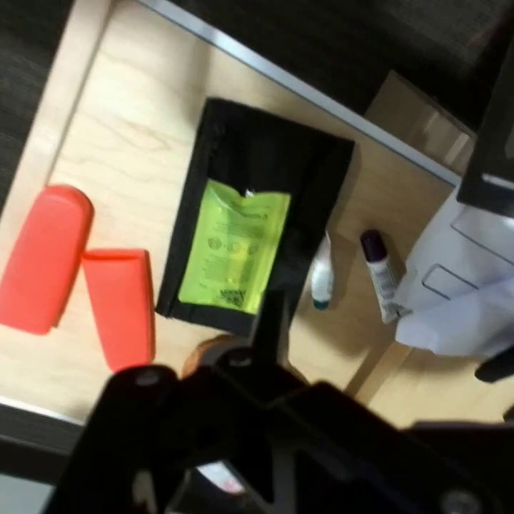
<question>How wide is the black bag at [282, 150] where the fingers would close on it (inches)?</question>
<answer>Measured across, the black bag at [282, 150] comes to 4.0 inches.</answer>
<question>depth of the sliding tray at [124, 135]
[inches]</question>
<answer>Measured from the camera, the sliding tray at [124, 135] is 13.7 inches away.</answer>
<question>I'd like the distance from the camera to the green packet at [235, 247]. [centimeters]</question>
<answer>The green packet at [235, 247] sits 37.2 centimeters from the camera.</answer>
